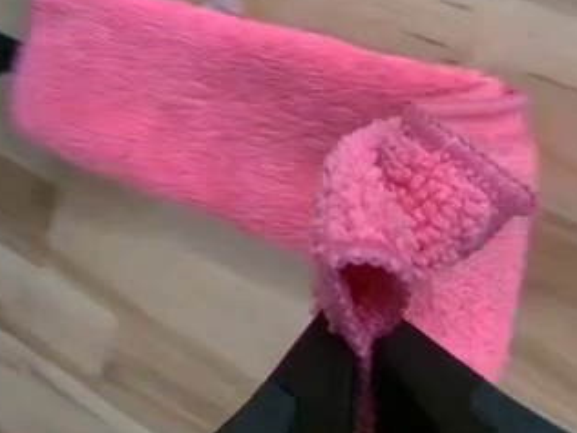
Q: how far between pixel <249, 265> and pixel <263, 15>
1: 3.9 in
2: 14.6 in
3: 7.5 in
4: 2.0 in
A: 1: 3.9 in
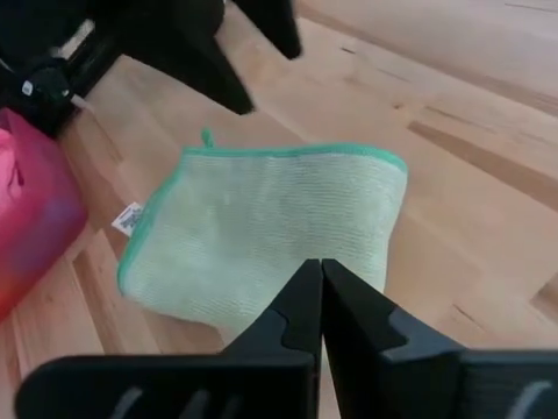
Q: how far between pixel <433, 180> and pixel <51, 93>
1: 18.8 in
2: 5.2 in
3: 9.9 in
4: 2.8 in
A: 1: 18.8 in
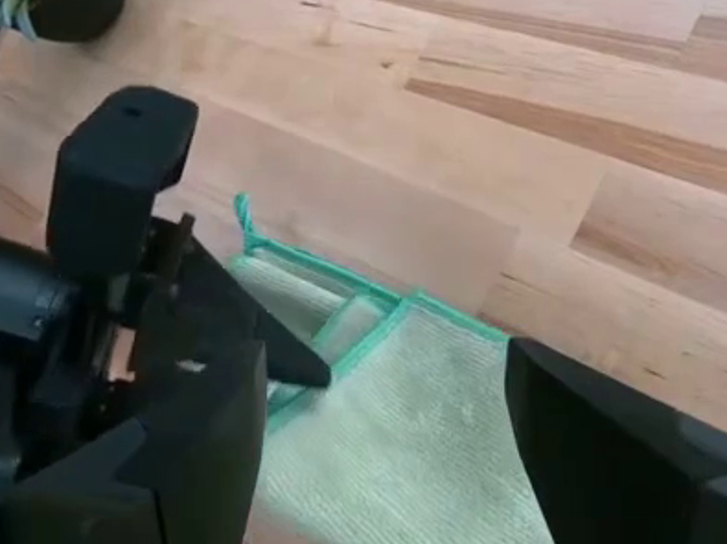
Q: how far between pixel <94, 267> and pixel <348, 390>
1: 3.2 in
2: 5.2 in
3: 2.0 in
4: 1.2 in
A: 2: 5.2 in
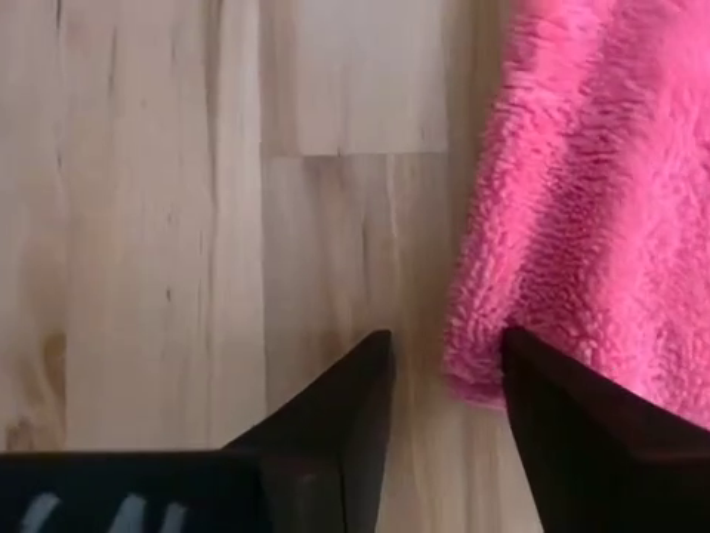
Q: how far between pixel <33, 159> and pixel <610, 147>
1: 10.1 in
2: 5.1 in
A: 2: 5.1 in
